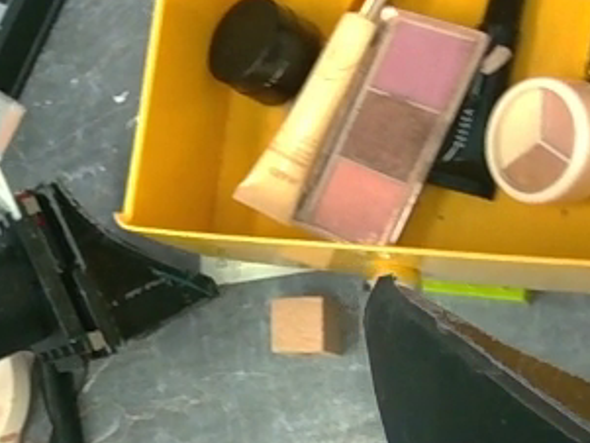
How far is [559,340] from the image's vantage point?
1.468 feet

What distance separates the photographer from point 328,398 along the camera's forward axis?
48.3 centimetres

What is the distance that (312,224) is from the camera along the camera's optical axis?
1.261ft

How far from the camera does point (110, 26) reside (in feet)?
1.977

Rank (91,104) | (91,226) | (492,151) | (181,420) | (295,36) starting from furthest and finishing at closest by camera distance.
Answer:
(91,104) → (181,420) → (91,226) → (295,36) → (492,151)

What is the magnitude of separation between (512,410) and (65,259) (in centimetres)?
36.8

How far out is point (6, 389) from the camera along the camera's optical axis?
0.532 metres

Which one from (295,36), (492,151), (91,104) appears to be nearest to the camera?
(492,151)

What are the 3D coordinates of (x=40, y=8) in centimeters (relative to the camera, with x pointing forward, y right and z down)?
(61.0, -19.0, -16.0)

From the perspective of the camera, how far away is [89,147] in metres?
0.586

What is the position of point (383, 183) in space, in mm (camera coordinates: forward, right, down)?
(374, 36, -16)

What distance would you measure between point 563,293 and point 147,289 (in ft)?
0.698

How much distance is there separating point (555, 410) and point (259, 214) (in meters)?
0.321

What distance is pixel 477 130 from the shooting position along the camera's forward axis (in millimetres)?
369

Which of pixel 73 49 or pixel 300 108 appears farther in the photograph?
pixel 73 49

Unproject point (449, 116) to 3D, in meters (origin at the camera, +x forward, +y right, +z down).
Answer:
(0.367, 0.062, -0.043)

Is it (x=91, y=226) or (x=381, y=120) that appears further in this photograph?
(x=91, y=226)

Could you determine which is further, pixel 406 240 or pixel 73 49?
pixel 73 49

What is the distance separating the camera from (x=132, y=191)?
0.360 meters

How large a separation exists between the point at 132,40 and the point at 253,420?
0.277 metres

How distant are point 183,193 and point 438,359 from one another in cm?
28.5

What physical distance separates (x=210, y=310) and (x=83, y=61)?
0.713ft

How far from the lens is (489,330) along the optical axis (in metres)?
0.461
